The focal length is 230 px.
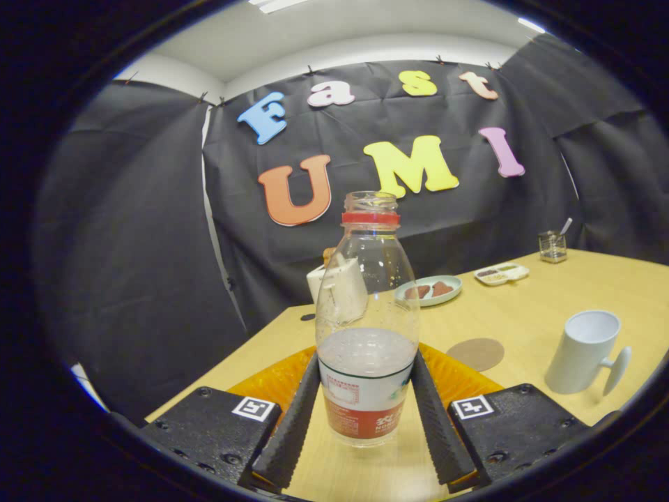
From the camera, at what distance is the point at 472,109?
76.1cm

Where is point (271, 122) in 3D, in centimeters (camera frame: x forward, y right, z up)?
(92.7, -33.3, 72.2)

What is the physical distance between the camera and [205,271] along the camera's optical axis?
2.673ft

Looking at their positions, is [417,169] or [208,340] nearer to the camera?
[208,340]

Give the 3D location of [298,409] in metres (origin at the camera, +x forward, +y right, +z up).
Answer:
(0.074, -0.018, -0.077)

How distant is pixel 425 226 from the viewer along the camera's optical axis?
81.3 centimetres

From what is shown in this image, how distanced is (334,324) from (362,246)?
0.046 meters

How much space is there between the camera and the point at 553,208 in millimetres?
694

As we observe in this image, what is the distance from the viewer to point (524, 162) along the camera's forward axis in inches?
28.43

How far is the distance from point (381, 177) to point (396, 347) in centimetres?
85.6

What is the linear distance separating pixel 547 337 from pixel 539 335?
0.018m

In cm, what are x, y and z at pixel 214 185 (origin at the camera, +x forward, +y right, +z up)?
(91.7, -56.6, 35.0)

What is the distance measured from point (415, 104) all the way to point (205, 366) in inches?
61.64

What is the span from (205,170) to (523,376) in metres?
1.304

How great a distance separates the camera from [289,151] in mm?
911

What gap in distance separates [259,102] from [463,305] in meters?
1.385

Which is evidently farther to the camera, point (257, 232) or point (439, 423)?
point (257, 232)

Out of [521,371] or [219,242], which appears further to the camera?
[219,242]

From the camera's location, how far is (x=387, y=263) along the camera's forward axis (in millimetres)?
106

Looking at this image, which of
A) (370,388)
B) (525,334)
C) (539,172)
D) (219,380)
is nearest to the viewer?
(370,388)

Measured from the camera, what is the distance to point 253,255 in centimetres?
92.4

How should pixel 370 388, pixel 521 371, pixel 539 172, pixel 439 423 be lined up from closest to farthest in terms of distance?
1. pixel 439 423
2. pixel 370 388
3. pixel 521 371
4. pixel 539 172

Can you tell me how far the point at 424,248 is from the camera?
0.809 metres
